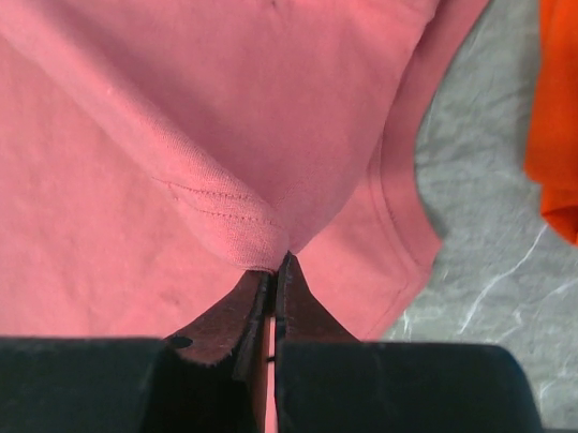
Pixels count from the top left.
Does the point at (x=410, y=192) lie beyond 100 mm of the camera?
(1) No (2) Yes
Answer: 2
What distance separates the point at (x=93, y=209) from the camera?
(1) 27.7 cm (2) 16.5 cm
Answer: 1
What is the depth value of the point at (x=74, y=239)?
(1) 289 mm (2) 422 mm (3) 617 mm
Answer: 1
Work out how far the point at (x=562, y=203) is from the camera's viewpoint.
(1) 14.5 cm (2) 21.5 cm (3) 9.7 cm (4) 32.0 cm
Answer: 2
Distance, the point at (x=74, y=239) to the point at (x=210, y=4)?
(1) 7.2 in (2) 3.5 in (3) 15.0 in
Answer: 1
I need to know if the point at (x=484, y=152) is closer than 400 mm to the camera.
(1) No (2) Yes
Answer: 2
